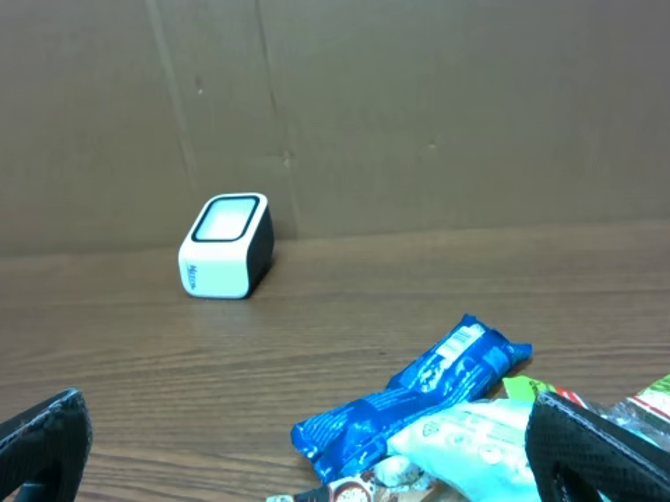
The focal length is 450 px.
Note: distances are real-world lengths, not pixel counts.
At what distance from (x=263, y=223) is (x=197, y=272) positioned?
97 mm

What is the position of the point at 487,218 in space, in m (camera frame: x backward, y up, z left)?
(-0.608, 0.043, -0.200)

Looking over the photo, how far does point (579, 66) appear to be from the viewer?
0.52m

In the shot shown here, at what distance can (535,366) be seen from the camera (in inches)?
14.52

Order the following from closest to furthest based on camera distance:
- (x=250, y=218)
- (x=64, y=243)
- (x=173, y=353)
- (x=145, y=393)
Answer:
(x=145, y=393), (x=173, y=353), (x=250, y=218), (x=64, y=243)

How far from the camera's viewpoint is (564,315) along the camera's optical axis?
422 millimetres

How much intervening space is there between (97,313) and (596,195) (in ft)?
2.07

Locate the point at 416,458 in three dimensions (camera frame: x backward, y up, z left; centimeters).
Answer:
(-25.2, -11.4, -4.4)

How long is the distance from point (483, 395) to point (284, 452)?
150 millimetres

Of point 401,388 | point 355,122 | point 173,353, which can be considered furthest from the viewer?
point 355,122

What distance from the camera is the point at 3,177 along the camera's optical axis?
27.59 inches

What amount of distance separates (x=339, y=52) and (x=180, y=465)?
0.47 meters

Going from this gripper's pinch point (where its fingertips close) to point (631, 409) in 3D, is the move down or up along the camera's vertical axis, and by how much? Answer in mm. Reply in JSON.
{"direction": "down", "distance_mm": 61}

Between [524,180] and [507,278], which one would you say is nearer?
[507,278]

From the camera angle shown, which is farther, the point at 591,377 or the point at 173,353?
the point at 173,353

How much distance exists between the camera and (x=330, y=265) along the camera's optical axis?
570 millimetres

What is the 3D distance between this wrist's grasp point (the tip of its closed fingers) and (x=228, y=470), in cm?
25.3

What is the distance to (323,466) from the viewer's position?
282 millimetres

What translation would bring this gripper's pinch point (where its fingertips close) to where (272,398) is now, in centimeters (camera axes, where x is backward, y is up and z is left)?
(-27.3, -8.6, 4.5)

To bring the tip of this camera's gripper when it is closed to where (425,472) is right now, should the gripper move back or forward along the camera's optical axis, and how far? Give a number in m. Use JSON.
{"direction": "forward", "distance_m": 0.166}

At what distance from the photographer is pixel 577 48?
1.667ft

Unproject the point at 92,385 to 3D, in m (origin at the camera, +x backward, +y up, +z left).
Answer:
(-0.409, -0.126, 0.227)

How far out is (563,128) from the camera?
54.7 centimetres

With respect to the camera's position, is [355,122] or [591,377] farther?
[355,122]

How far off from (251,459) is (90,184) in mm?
549

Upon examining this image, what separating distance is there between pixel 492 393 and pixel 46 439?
0.33 metres

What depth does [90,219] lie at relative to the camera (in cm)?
70.8
